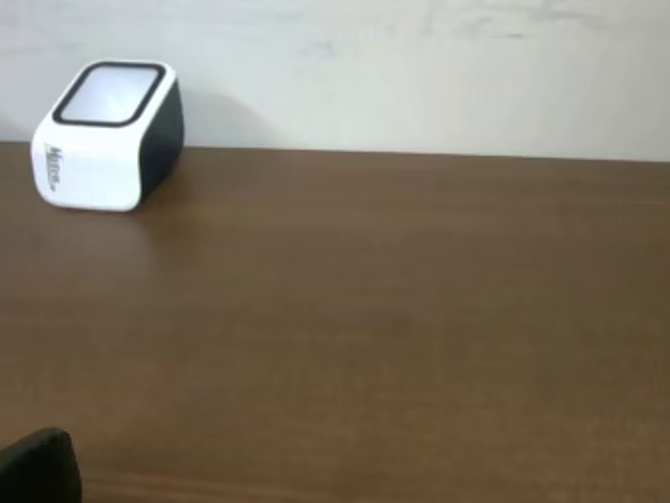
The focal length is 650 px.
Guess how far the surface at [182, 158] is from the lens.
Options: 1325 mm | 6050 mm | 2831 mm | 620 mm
620 mm
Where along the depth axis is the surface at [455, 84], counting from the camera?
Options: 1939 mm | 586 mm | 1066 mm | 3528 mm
586 mm
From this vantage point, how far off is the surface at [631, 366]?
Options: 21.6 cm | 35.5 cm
35.5 cm
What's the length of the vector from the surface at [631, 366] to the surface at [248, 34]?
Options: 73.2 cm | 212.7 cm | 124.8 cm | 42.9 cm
42.9 cm
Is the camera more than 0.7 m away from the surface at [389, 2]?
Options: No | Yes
No
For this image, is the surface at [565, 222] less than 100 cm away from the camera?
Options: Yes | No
Yes
